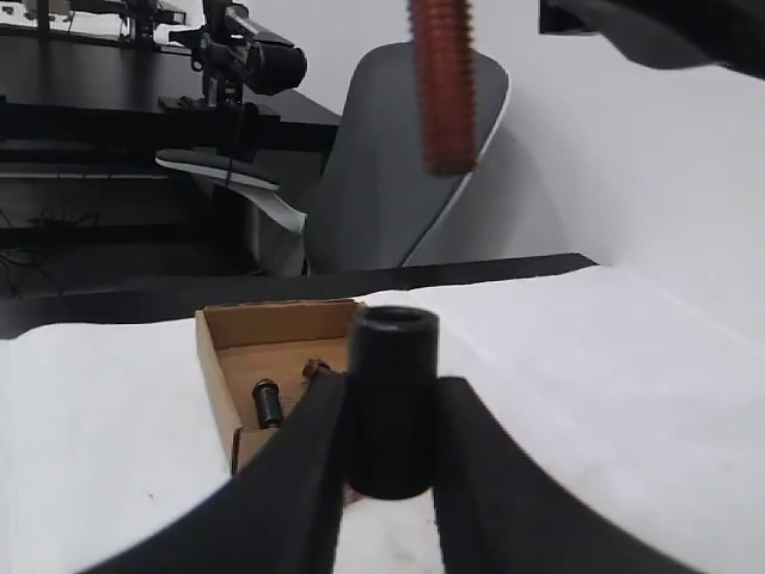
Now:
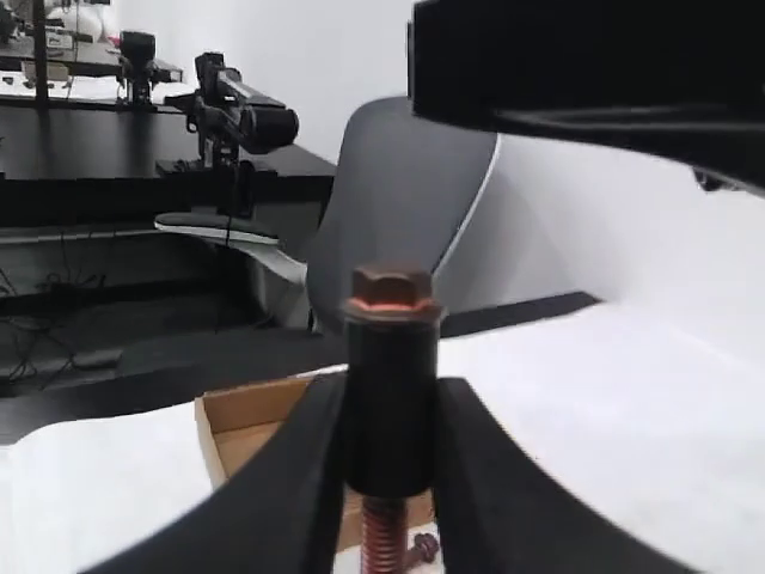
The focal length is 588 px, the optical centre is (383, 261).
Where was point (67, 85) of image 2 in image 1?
[68, 19]
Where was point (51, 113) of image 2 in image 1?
[53, 44]
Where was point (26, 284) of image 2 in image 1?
[20, 218]
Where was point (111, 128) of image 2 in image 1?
[113, 63]
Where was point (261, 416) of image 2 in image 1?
[261, 337]
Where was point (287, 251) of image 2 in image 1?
[286, 200]
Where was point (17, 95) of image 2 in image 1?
[17, 24]
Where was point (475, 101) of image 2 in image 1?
moved
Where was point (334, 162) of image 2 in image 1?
[338, 112]
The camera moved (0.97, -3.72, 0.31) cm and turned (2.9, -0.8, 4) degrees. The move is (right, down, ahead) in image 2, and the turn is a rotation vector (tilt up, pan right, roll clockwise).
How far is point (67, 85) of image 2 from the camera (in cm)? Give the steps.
Same point in image 1: (68, 19)
Lens distortion: small
Corrected for the turn = (68, 19) rotated by (-2.9, 0.8, -4) degrees = (69, 76)
Parallax in y = 76 - 85 = -9 px, too small to triangulate
Depth by eye ~ 209.3 cm
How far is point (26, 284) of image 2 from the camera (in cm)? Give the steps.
Same point in image 1: (20, 218)
Lens distortion: small
Corrected for the turn = (20, 218) rotated by (-2.9, 0.8, -4) degrees = (31, 273)
Parallax in y = 273 - 284 = -11 px
Pixels from centre = 273 - 261 = 12 px
Depth = (focal length * move down - pixels from centre * move ahead) / parallax = (588 * (-3.72) - 12 * 0.31) / (-11) = (-2187.36 - 3.72) / (-11) = -2191.08 / (-11) = 199.2 cm
